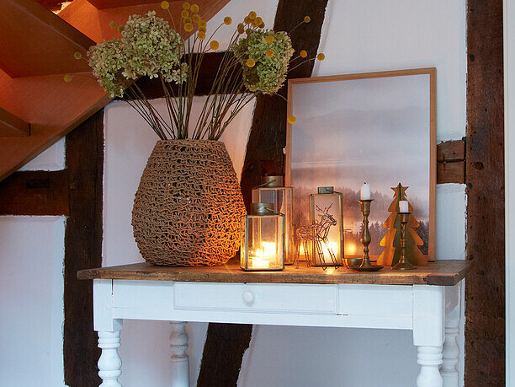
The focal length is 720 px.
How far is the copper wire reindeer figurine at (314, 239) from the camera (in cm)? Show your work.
Edges: (324, 208), (324, 269)
True span: about 17.7 cm
Span in the image = 269 - 208 = 61 px
Depth = focal length * true span / span in the image = 720 * 17.7 / 61 = 208.9 cm
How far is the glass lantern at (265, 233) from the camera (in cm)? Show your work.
Edges: (263, 203), (262, 271)
True span: about 18.5 cm
Span in the image = sqrt((263 - 262)^2 + (271 - 203)^2) = 68 px
Depth = focal length * true span / span in the image = 720 * 18.5 / 68 = 195.9 cm
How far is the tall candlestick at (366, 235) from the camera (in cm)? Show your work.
Edges: (360, 199), (371, 271)
True span: about 19.9 cm
Span in the image = sqrt((371 - 360)^2 + (271 - 199)^2) = 73 px
Depth = focal length * true span / span in the image = 720 * 19.9 / 73 = 196.3 cm
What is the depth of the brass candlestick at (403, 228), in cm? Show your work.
Edges: (406, 203), (406, 269)
True span: about 18.4 cm
Span in the image = 269 - 203 = 66 px
Depth = focal length * true span / span in the image = 720 * 18.4 / 66 = 200.7 cm
